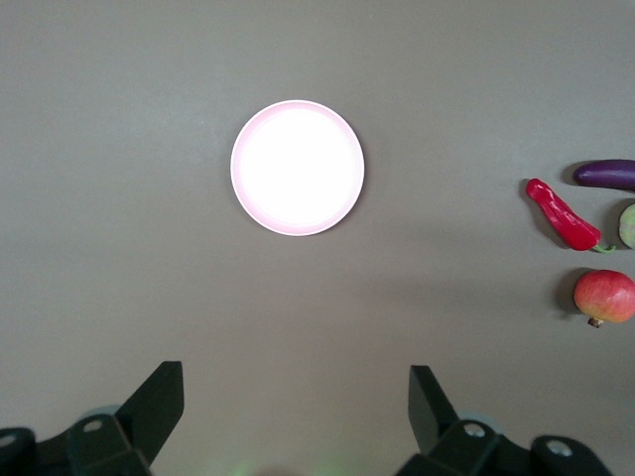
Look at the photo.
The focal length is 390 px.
distance camera to the pink plate (inches) = 23.1
